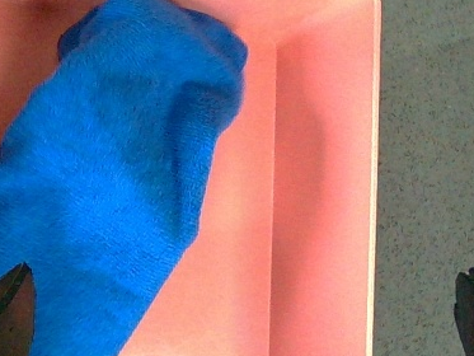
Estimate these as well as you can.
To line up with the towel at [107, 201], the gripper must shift left.
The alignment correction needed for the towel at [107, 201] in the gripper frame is 0.052 m left and 0.073 m down.
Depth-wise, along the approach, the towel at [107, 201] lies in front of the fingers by 0.136 m.
